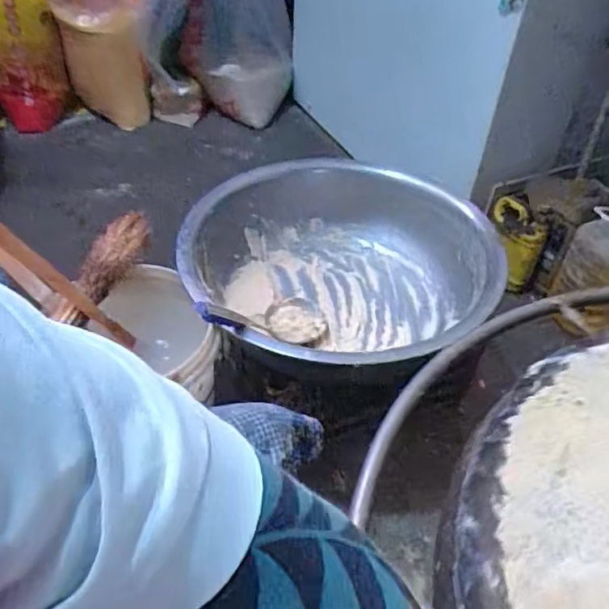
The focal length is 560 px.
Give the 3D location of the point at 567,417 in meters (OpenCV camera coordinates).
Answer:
(0.244, 0.105, 0.525)

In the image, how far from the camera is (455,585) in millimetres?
419

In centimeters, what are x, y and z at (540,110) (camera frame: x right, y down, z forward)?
(58.4, -48.0, 139.6)

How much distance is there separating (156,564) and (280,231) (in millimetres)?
1050

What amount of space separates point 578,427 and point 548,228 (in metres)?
0.971

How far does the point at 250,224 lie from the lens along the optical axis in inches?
47.16

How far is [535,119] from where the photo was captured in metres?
1.411

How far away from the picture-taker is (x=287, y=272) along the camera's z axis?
1170 mm

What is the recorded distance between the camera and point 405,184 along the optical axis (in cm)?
117.1

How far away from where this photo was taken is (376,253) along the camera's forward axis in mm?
1214

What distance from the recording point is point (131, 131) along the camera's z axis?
258.5cm

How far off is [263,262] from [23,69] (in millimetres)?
1980

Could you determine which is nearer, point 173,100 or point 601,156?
point 601,156

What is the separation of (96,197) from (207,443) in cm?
196.9

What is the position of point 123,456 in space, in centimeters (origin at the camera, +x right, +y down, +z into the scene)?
(-6.5, 5.4, 20.2)

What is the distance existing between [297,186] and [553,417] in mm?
823

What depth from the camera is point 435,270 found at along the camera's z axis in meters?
1.120

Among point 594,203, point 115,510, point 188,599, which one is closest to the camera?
point 115,510

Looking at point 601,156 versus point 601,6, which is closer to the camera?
point 601,6

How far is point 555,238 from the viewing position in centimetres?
138.4

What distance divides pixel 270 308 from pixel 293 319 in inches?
1.86

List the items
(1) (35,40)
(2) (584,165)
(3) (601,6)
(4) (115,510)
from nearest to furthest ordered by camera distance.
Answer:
(4) (115,510), (3) (601,6), (2) (584,165), (1) (35,40)
